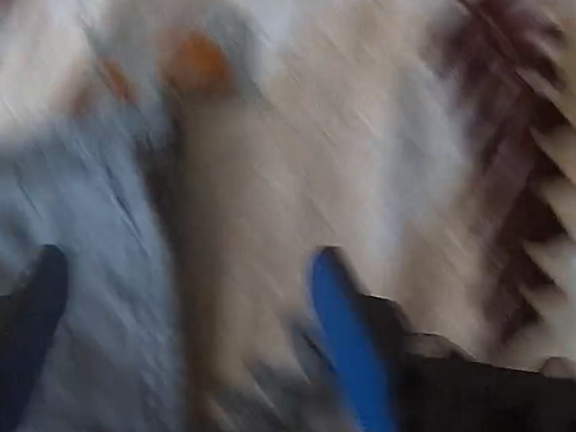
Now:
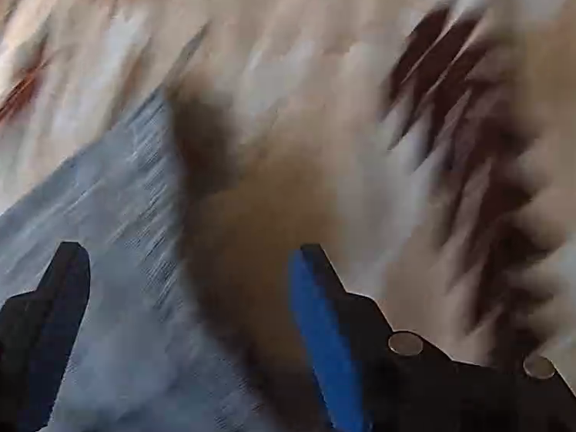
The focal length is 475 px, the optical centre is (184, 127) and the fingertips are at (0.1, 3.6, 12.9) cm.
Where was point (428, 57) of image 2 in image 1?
[477, 19]
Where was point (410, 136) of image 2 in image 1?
[446, 95]
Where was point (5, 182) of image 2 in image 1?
out of view
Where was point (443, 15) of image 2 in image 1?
out of view
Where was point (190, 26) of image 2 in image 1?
out of view
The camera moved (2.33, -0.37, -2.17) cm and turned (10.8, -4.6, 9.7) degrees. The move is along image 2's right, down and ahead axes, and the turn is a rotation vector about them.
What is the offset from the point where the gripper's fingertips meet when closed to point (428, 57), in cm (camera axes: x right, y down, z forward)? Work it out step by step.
In image 1: (477, 19)
Lens distortion: too large to triangulate
Estimated depth ~ 18.4 cm
Right of the camera ~ 10.5 cm
Down from the camera ~ -3.0 cm
Offset = (right, down, depth) - fingertips = (10.5, -3.0, 18.4) - (0.1, 3.6, 12.9) = (10.4, -6.6, 5.5) cm
Is that point where the fingertips would close? no
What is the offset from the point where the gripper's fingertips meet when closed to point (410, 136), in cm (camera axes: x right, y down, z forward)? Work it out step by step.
In image 1: (446, 95)
Lens distortion: too large to triangulate
Estimated depth ~ 17.7 cm
Right of the camera ~ 9.1 cm
Down from the camera ~ 0.4 cm
Offset = (right, down, depth) - fingertips = (9.1, 0.4, 17.7) - (0.1, 3.6, 12.9) = (9.0, -3.2, 4.8) cm
Is that point where the fingertips would close? no
